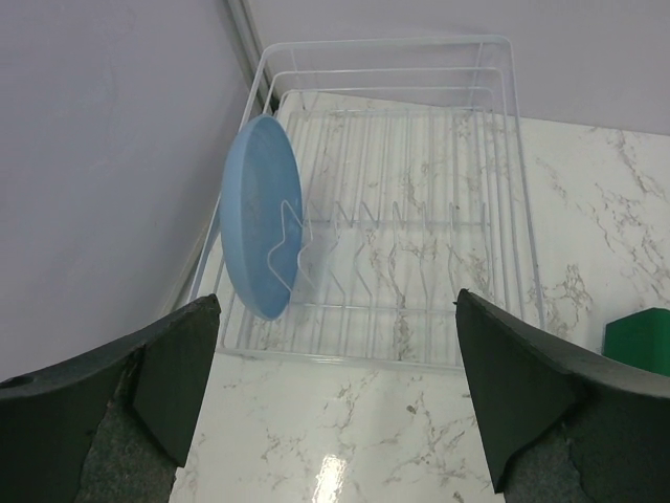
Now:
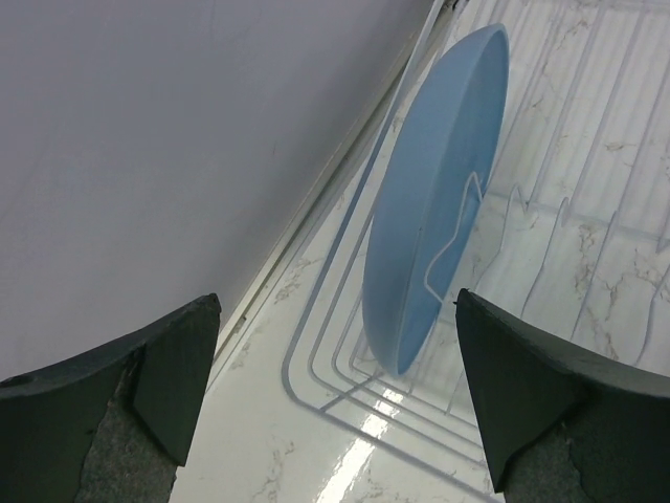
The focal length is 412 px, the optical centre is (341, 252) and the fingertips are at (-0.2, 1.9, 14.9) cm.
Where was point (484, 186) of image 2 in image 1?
[300, 215]
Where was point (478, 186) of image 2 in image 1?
[293, 211]
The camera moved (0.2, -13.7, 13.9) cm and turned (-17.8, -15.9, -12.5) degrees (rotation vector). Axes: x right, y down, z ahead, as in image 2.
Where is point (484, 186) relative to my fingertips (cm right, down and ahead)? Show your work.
Same point in image 1: (300, 215)
Lens distortion: small
Without the rotation = (300, 215) rotated by (17.8, 15.9, 12.5) degrees = (442, 80)
Parallax in y = 80 − 186 = -106 px
Pixels from centre = 80 − 252 = -172 px
Depth = (focal length × move down − pixels from centre × move ahead) / parallax = (412 × (-13.7) − (-172) × 13.9) / (-106) = (-5644.4 − (-2390.8)) / (-106) = -3253.6 / (-106) = 30.7 cm
Right of the camera = (x − centre x) × depth / focal length = (484 − 341) × 30.7 / 412 = 10.7 cm
Down from the camera = (y − centre y) × depth / focal length = (186 − 252) × 30.7 / 412 = -4.9 cm
From the fingertips = (right, down, depth) − fingertips = (10.7, -4.9, 30.7) − (-0.2, 1.9, 14.9) = (10.9, -6.8, 15.8) cm
Would closing now pinch that exact spot? no
